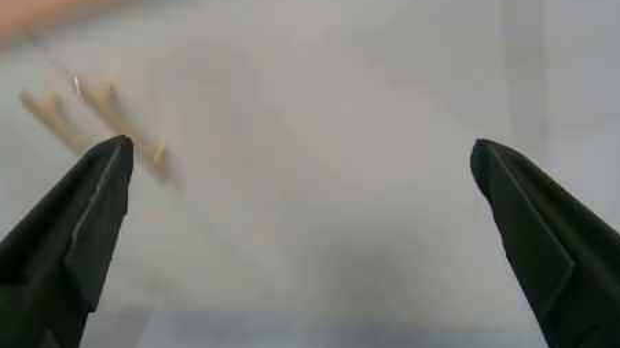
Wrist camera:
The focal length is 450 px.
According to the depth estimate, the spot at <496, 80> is thirty-four centimetres from the camera.
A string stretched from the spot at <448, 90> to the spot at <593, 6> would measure ten centimetres.
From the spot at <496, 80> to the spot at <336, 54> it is twelve centimetres.
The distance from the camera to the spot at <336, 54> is thirty-four centimetres.
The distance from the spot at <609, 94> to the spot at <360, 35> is eighteen centimetres.
